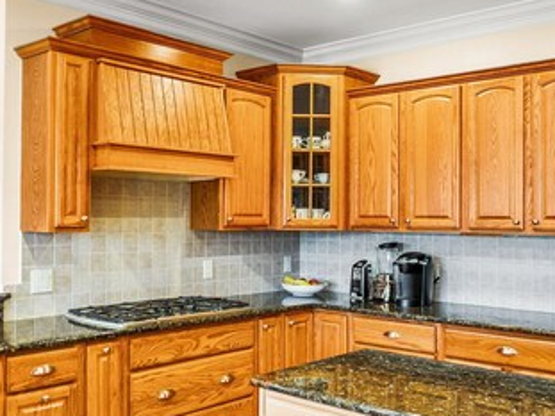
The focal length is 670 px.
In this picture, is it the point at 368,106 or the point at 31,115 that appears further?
the point at 368,106

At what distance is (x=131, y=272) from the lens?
401 centimetres

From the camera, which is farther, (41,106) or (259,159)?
(259,159)

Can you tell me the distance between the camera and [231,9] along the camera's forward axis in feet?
13.5

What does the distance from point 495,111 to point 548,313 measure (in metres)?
1.20

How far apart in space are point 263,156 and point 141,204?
2.80 feet

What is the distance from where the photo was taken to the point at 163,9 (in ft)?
13.3

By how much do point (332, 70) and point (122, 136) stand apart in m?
1.65

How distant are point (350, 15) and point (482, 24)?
81 centimetres

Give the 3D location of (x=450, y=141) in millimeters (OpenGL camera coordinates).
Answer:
(1022, 384, -3996)

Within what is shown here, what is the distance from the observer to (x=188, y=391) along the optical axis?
3.47 meters

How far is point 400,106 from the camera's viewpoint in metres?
4.23

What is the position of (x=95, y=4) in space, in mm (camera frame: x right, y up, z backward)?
(-1007, 1119, -3794)

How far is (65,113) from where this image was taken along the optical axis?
3290mm

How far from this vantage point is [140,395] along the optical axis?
3.25m

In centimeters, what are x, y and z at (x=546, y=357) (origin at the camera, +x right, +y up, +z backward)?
(134, -75, -330)

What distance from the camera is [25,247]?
11.4 feet

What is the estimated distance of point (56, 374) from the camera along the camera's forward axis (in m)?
2.94

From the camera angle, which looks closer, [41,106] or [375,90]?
[41,106]

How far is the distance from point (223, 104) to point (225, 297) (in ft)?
4.35

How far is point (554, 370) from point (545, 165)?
1.09 meters
